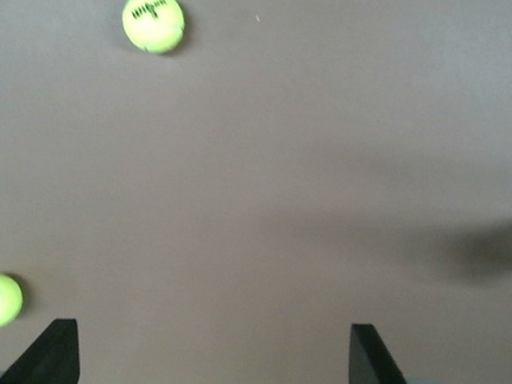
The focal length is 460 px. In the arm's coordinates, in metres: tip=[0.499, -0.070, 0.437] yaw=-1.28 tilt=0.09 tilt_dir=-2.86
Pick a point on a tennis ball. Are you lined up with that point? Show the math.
Tennis ball: at (151, 16)
Where the gripper would land: (236, 164)
Error right in the image ≈ -0.088 m
Error up in the image ≈ 0.174 m
Image right, in the arm's axes = (cos(yaw), sin(yaw)) = (cos(-1.28), sin(-1.28)) = (0.287, -0.958)
Image up, in the arm's axes = (-sin(yaw), cos(yaw)) = (0.958, 0.287)
Move = error right × image right + error up × image up = -0.088 × (0.287, -0.958) + 0.174 × (0.958, 0.287) = (0.141, 0.134) m
New position = tip + move = (0.499, -0.070) + (0.141, 0.134) = (0.640, 0.064) m
Distance to move = √(0.141² + 0.134²) = 0.195 m
Lined up (within 0.02 m)? 0.195 ≥ 0.02, so no
